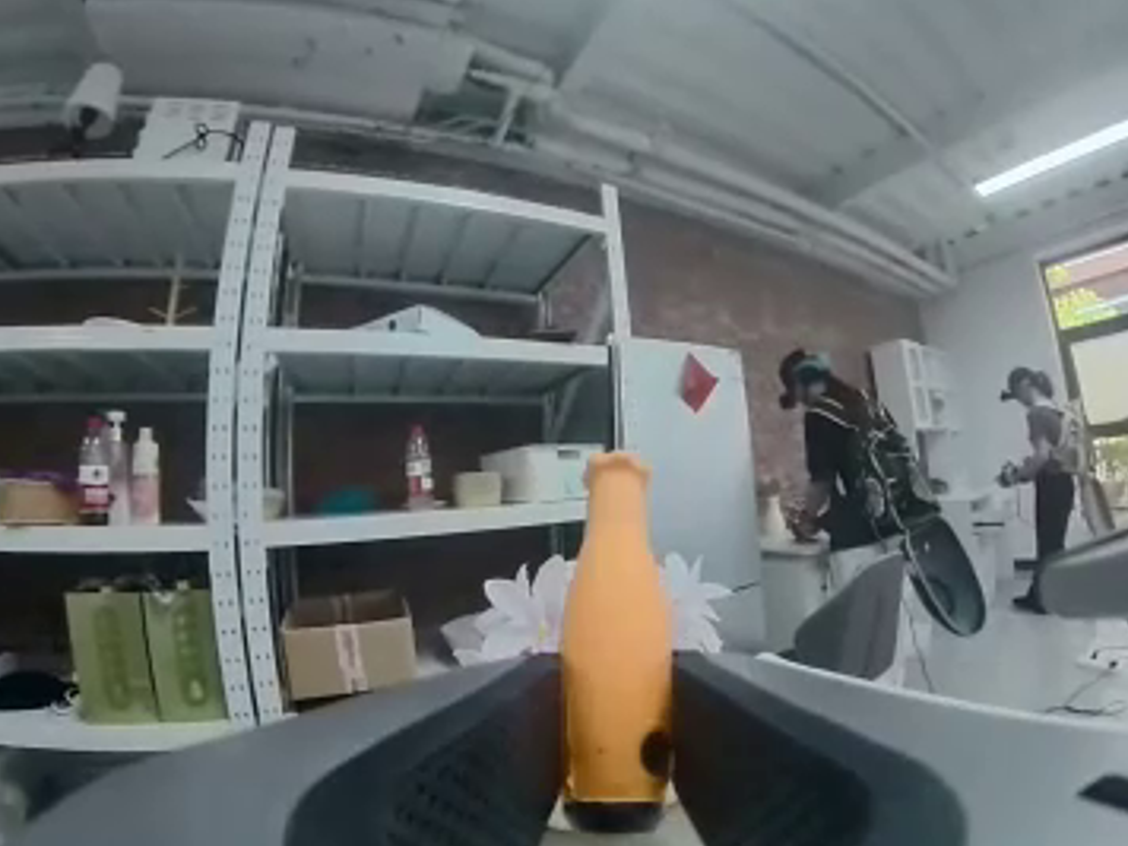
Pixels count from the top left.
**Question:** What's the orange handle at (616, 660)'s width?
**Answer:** Roughly 2.4 cm

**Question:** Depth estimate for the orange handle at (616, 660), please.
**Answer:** Roughly 9.9 cm

